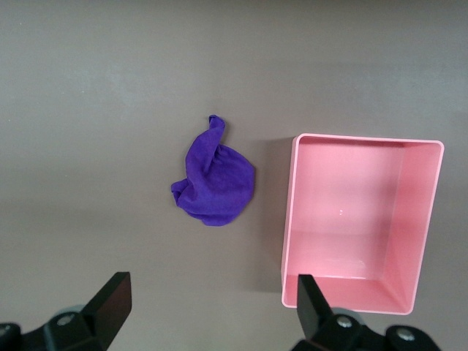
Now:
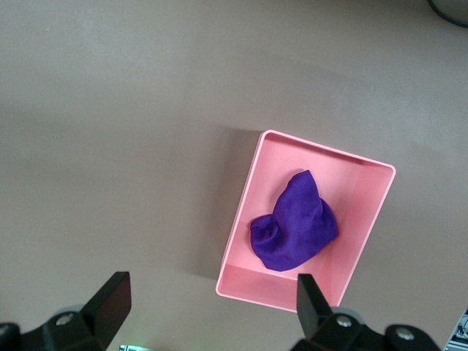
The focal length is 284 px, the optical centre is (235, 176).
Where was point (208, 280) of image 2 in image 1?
[271, 294]
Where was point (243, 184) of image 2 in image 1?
[286, 192]
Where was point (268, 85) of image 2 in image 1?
[289, 92]
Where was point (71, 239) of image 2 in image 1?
[135, 276]
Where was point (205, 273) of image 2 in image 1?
[266, 287]
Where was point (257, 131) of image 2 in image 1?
[289, 138]
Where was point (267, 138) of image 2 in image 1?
[301, 142]
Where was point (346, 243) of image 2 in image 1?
[406, 231]
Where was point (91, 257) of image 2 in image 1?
[155, 291]
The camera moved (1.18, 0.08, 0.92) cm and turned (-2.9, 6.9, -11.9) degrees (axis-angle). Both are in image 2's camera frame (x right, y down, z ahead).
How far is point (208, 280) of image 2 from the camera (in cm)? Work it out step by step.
In image 1: (271, 294)
Lens distortion: small
Corrected for the turn = (271, 294) rotated by (2.9, -6.9, 11.9) degrees = (213, 278)
Shift in x = 213 − 208 = 5 px, too small to triangulate
Estimated depth ≈ 64.0 cm
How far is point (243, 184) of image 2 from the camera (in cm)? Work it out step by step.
In image 1: (286, 192)
Lens distortion: small
Corrected for the turn = (286, 192) rotated by (2.9, -6.9, 11.9) degrees = (249, 184)
Shift in x = 249 − 243 = 6 px, too small to triangulate
Estimated depth ≈ 58.7 cm
